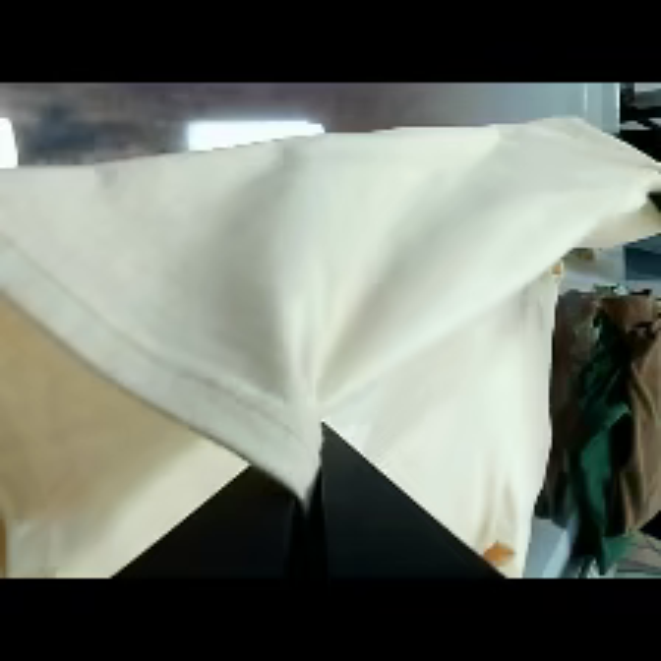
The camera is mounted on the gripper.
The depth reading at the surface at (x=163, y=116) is 27.9cm.
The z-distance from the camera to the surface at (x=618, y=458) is 95.0cm.
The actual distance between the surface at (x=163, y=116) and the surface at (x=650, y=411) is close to 85.0cm.
